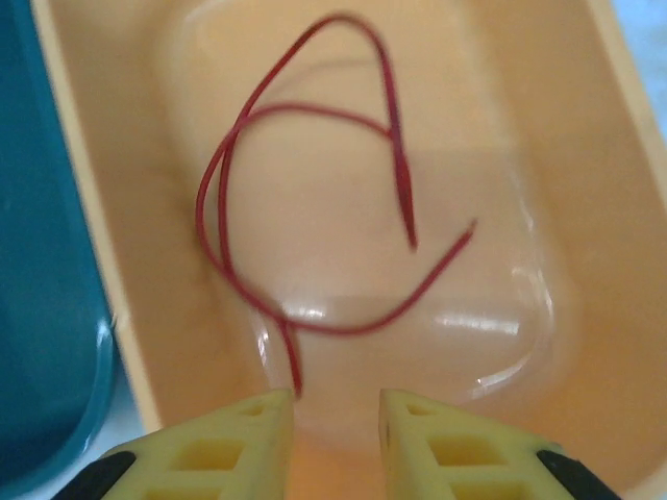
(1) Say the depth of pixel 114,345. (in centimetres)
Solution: Close to 12 centimetres.
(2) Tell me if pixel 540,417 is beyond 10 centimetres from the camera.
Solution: yep
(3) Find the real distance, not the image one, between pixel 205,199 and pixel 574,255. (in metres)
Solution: Somewhere around 0.15 metres.
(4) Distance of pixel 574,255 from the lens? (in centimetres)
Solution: Roughly 15 centimetres from the viewpoint.
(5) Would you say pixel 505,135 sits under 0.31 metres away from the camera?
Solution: yep
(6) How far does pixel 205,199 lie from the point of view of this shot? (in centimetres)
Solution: It's about 19 centimetres away.
